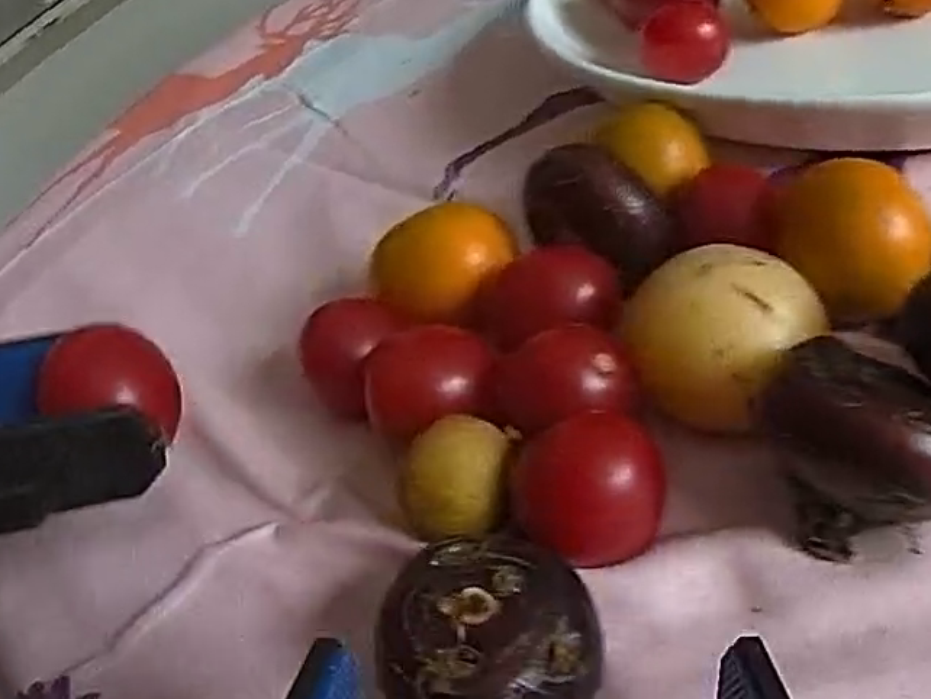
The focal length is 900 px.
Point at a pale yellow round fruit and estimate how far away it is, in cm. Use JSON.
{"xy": [722, 335], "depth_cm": 17.5}
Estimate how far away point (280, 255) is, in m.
0.30
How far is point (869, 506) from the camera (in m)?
0.14
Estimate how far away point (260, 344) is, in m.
0.26
